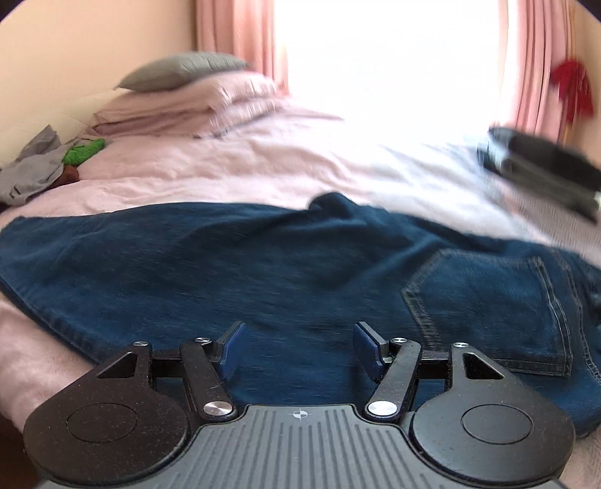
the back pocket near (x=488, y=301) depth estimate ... 19.8 centimetres.
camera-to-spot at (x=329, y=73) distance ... 147.6 centimetres.
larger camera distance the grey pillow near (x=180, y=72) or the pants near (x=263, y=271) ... The grey pillow.
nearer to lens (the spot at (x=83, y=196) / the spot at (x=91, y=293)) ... The spot at (x=91, y=293).
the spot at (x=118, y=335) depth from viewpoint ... 18.1 centimetres.
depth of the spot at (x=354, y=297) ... 21.2 centimetres.
